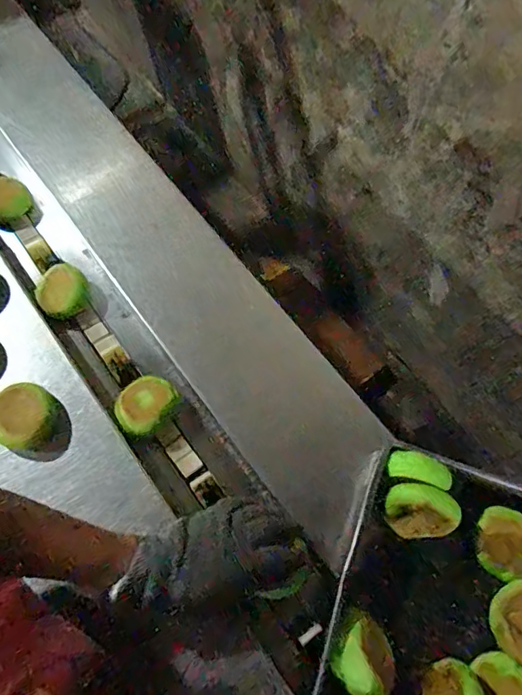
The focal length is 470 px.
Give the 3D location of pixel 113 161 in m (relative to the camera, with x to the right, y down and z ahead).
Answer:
(-0.246, -0.311, 0.787)

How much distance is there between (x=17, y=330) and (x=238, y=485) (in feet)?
1.16

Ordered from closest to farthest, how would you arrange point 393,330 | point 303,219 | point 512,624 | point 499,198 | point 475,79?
point 512,624 < point 475,79 < point 499,198 < point 393,330 < point 303,219

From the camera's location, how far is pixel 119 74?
1.71 meters

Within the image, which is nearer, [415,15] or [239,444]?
[239,444]

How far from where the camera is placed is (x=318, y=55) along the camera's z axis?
113.8cm

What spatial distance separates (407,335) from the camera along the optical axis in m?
1.34

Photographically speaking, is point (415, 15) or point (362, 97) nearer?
point (415, 15)

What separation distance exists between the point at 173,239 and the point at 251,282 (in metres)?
0.13

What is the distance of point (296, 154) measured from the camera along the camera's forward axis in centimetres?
144.3

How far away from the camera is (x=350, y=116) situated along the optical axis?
1.13 metres

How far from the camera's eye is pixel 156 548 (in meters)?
0.47

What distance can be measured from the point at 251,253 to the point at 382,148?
0.64 metres

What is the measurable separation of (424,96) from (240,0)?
24.95 inches

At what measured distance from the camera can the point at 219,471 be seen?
0.61m

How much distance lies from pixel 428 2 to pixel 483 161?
0.30 m

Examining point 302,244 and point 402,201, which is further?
point 302,244

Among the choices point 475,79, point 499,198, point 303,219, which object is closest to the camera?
point 475,79

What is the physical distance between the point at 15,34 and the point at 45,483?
2.484ft

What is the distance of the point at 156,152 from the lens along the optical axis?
71.76 inches

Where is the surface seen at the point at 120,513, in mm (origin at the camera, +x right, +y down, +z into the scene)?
(-162, 192, 549)

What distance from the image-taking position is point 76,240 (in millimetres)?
1007

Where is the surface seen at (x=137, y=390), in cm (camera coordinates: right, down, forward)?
(-16.2, 5.7, 62.3)
